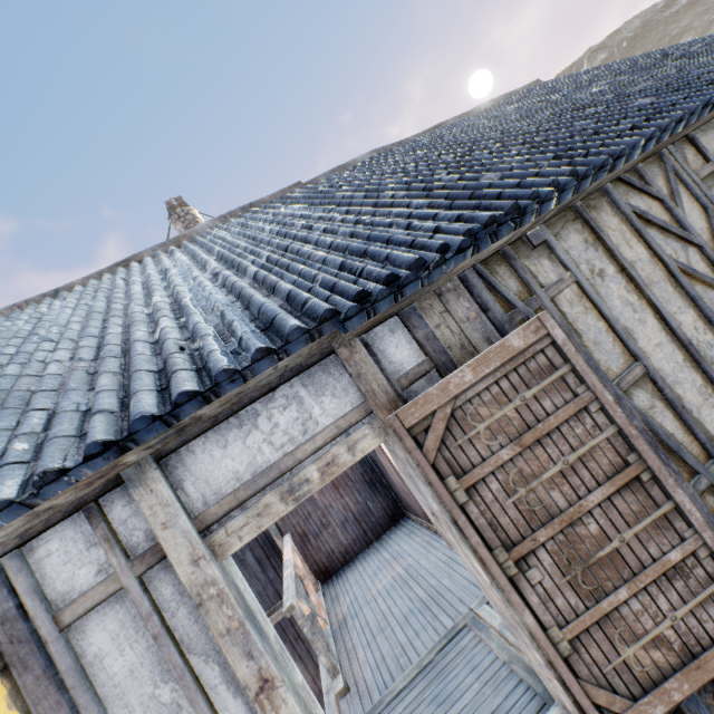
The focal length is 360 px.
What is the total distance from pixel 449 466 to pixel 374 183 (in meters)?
3.27

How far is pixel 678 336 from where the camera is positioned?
291 centimetres

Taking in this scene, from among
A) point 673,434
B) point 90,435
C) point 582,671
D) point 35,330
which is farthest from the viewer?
point 35,330

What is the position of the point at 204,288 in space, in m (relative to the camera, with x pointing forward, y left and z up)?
(2.73, 1.16, 0.52)

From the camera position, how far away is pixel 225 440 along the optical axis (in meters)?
2.12

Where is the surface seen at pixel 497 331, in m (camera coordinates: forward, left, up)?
(2.62, -1.03, 0.18)

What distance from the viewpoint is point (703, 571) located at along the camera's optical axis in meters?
2.06

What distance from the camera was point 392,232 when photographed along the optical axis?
246 cm

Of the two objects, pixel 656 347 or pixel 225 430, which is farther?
pixel 656 347

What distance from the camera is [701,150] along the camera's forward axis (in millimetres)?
3537

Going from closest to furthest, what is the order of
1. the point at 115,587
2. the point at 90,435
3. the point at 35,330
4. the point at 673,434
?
the point at 90,435, the point at 115,587, the point at 673,434, the point at 35,330

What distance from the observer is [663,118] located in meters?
2.70

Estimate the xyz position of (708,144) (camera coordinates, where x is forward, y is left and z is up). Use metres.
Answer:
(3.63, -3.58, 2.16)

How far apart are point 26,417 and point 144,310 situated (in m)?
1.29

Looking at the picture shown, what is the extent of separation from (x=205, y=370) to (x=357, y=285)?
0.90 metres

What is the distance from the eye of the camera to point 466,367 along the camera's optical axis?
7.27 ft

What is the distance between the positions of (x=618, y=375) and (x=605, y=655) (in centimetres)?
181

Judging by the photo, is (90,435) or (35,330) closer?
(90,435)

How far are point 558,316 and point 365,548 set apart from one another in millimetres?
6077

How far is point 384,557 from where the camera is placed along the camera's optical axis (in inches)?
243

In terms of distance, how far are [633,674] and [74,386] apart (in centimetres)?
351

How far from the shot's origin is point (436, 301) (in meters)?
2.61

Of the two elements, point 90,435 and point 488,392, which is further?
point 488,392
